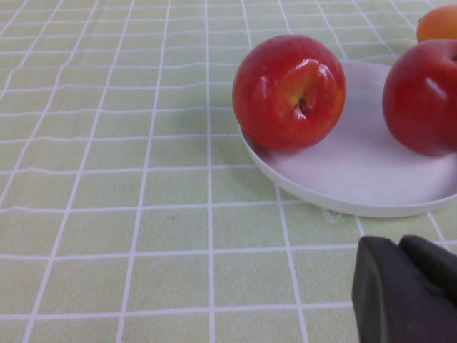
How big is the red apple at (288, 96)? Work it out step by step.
Real size ≈ 7.9 cm
Edge pixels: (288, 35), (288, 151)
Size in the image = 151 - 35 = 116 px
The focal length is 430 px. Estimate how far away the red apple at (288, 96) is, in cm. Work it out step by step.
Distance = focal length · real size / size in the image = 430 · 7.9 / 116 = 29.3 cm
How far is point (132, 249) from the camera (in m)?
0.268
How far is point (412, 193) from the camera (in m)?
0.298
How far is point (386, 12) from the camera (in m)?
0.532
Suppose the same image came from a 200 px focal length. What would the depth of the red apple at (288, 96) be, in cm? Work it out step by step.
Distance = focal length · real size / size in the image = 200 · 7.9 / 116 = 13.6 cm
